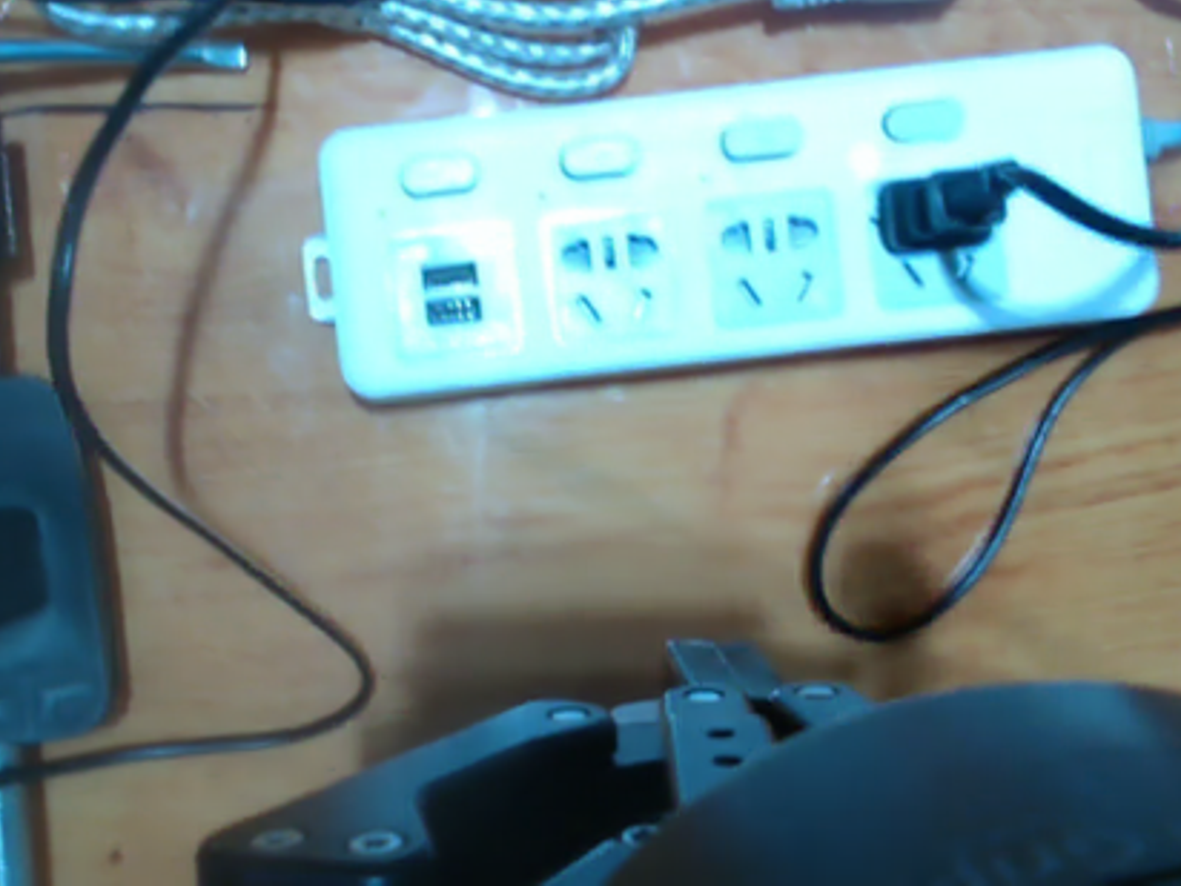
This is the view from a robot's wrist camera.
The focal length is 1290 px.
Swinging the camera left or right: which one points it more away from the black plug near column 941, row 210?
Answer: left
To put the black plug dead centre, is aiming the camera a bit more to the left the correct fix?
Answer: no
